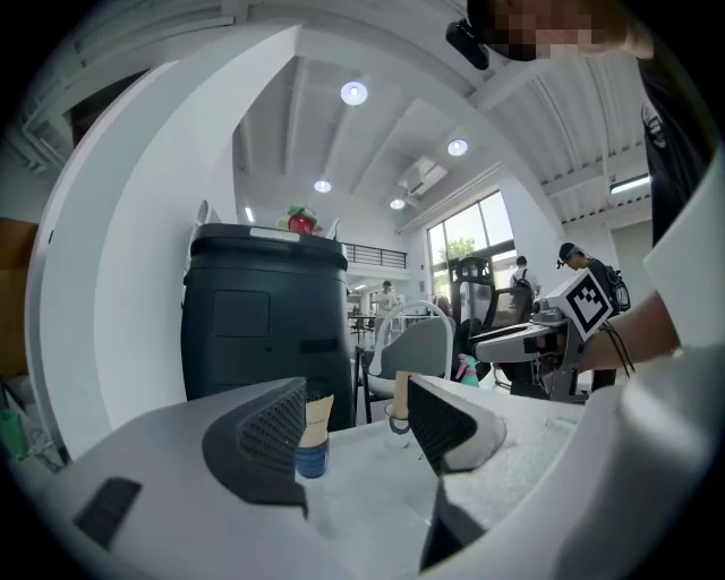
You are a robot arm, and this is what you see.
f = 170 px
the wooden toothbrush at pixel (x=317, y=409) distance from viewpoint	0.215m
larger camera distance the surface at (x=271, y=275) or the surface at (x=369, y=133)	the surface at (x=369, y=133)
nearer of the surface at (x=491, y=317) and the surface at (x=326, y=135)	the surface at (x=491, y=317)
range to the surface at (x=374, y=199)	6.848m
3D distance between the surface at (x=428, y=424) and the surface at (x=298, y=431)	0.072m
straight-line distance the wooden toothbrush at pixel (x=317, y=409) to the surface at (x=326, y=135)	6.293m
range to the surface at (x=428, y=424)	0.068m
